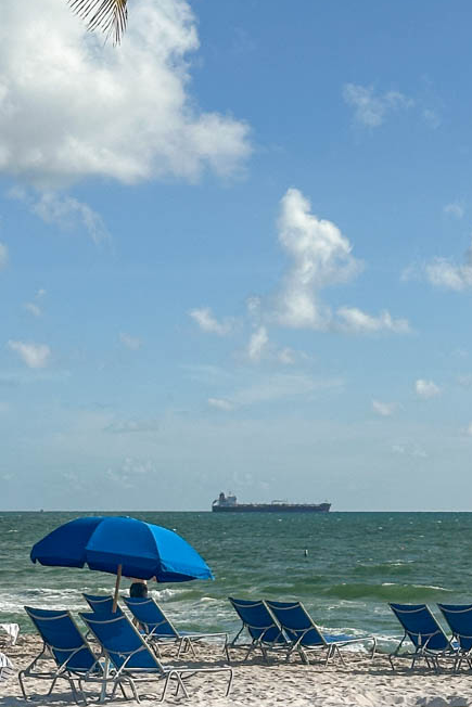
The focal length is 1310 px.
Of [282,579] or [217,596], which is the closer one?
[217,596]

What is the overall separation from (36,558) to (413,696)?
4307mm

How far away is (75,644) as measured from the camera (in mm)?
12981

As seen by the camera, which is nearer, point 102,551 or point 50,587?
point 102,551

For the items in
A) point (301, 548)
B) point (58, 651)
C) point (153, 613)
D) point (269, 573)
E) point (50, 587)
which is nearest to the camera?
point (58, 651)

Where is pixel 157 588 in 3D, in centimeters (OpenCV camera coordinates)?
(-188, 548, 3184)

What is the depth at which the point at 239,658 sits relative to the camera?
17348mm

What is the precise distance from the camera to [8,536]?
79.7 m

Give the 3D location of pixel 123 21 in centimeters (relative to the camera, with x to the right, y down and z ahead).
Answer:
(-60, -177, 686)

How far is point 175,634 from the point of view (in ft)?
50.2

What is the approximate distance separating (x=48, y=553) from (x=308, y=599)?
19.3 metres

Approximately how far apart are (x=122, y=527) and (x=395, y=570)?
40.1m

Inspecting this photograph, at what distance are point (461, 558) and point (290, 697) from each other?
4955cm

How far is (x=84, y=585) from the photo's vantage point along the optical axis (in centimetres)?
3468

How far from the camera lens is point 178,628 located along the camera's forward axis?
2449 cm

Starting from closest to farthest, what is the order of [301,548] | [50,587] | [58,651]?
1. [58,651]
2. [50,587]
3. [301,548]

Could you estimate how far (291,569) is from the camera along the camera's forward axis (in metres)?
52.3

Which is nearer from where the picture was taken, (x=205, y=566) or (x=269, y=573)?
(x=205, y=566)

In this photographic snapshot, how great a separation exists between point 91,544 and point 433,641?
16.3 feet

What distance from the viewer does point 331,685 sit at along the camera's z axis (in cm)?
1549

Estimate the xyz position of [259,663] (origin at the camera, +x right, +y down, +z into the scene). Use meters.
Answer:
(0.27, 3.80, 16.98)

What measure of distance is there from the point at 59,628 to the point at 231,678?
229 cm

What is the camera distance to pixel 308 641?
16.5 meters
